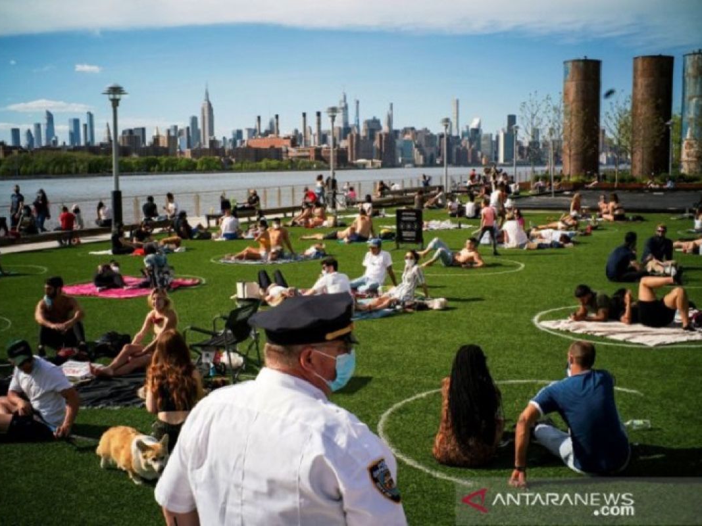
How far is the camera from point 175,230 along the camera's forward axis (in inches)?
1179

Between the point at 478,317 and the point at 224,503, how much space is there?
11973mm

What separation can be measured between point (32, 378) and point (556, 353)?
7.45 metres

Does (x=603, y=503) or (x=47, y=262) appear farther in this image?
(x=47, y=262)

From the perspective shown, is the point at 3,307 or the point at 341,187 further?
the point at 341,187

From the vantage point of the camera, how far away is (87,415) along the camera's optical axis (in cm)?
929

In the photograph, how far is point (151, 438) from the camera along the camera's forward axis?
24.4ft

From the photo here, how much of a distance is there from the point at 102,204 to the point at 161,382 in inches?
1107

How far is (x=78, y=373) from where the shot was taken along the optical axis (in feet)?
36.0

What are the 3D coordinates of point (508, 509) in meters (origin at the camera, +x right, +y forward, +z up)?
(0.63, 3.05, -0.99)

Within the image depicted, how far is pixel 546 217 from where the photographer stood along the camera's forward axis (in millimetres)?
38020

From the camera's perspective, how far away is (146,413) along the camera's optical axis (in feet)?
30.5

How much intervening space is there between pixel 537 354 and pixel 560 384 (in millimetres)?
4584

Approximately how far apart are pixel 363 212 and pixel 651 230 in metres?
12.0

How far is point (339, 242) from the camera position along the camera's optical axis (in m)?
27.5

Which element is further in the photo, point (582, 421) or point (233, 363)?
point (233, 363)

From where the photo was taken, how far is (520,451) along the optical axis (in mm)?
6720

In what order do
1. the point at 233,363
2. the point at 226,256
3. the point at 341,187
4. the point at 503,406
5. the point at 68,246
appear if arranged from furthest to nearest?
the point at 341,187, the point at 68,246, the point at 226,256, the point at 233,363, the point at 503,406

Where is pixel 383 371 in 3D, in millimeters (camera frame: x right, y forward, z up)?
(459, 10832, -1545)

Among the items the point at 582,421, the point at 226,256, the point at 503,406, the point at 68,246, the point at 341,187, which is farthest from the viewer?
the point at 341,187

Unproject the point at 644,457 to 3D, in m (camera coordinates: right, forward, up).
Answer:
(2.94, 7.66, -1.95)

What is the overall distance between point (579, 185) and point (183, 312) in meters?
58.3

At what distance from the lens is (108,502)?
22.5 ft
